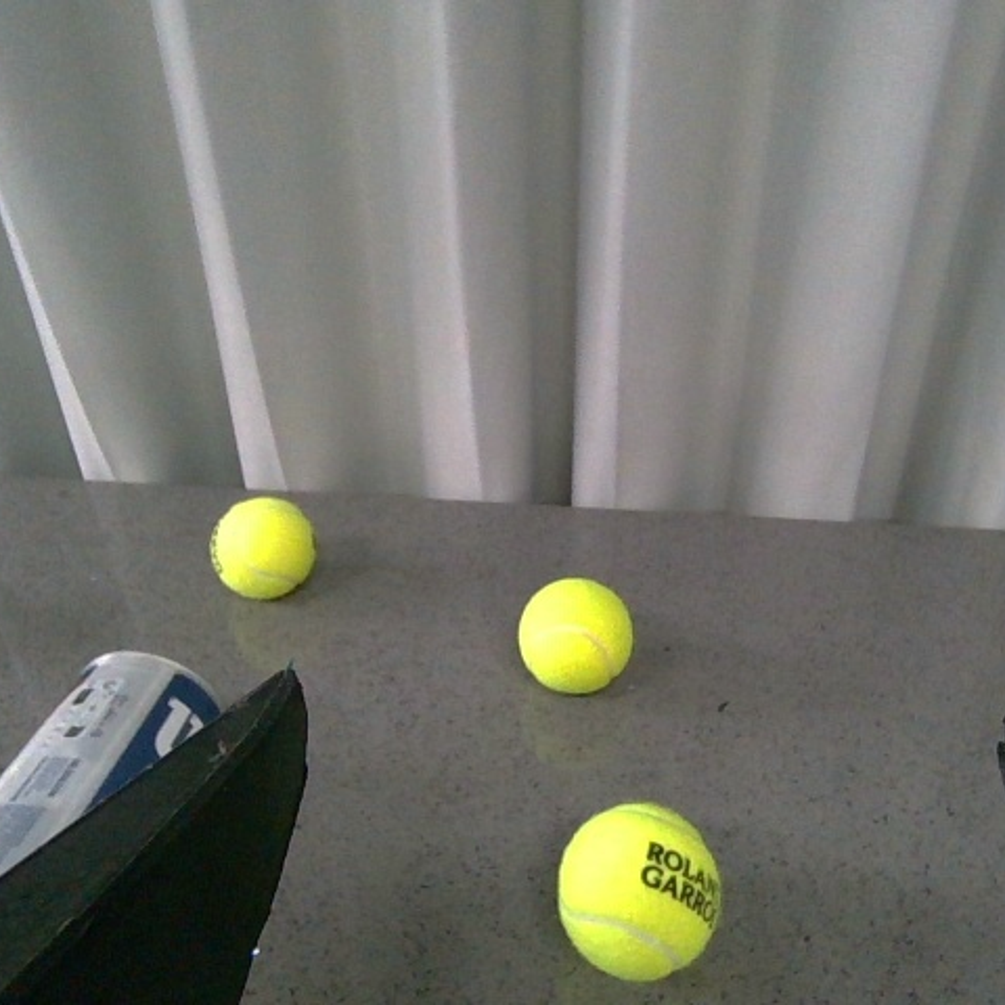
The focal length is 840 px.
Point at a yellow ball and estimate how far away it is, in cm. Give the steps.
Pixel: (639, 878)
Opposite edges: (565, 928), (711, 855)
Apparent span = sqrt((711 - 565)^2 + (928 - 855)^2) = 163 px
True span ≈ 6.6 cm
Depth = focal length * true span / apparent span = 840 * 6.6 / 163 = 34.0 cm
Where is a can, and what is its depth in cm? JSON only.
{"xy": [99, 717], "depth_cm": 31.7}
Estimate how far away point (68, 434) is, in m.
0.720
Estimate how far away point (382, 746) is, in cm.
46.5
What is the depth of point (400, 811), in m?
0.425
